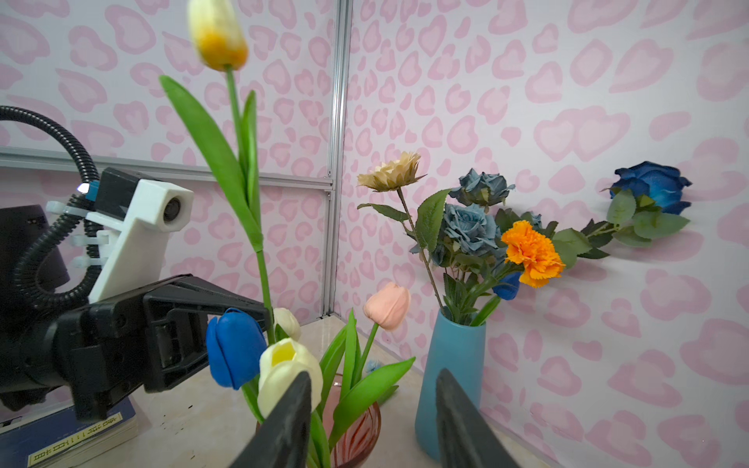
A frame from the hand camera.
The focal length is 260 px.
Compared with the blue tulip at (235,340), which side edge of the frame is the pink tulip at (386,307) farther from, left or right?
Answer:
left
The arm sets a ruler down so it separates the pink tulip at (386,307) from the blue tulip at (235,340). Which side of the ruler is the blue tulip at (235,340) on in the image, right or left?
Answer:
left
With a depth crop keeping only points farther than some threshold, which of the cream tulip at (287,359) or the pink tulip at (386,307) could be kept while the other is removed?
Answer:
the pink tulip
